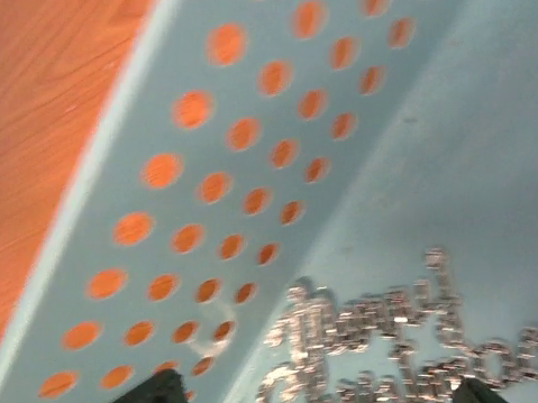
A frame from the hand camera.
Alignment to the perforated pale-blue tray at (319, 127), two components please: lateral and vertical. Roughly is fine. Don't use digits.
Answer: two millimetres to the left, forty-five millimetres up
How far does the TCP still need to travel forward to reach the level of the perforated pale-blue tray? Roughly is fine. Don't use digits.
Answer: fifty-one millimetres
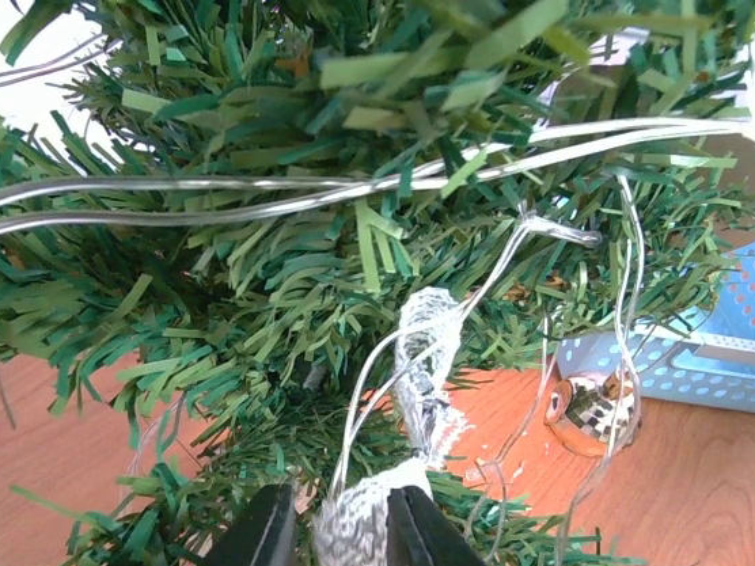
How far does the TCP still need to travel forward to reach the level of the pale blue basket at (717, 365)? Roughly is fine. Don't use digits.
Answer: two hundred sixty-three millimetres
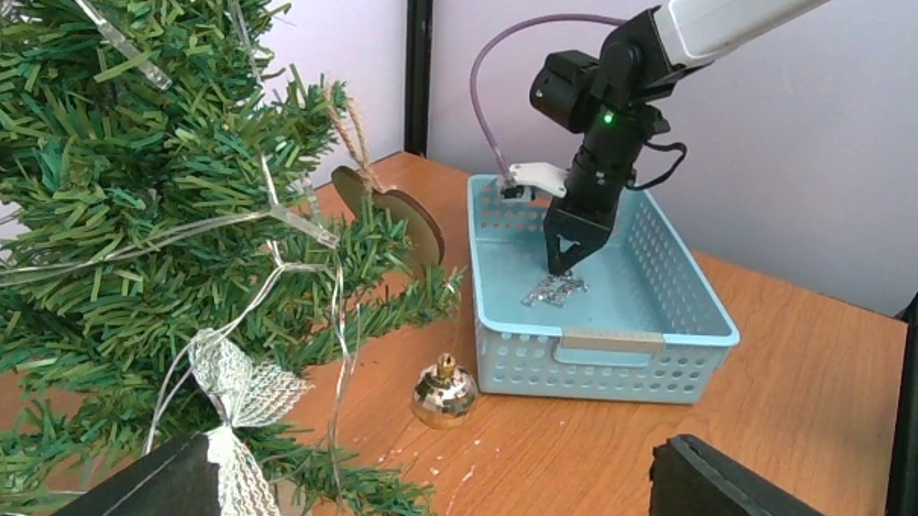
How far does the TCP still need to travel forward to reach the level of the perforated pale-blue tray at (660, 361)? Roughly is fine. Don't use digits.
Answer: three hundred twenty-four millimetres
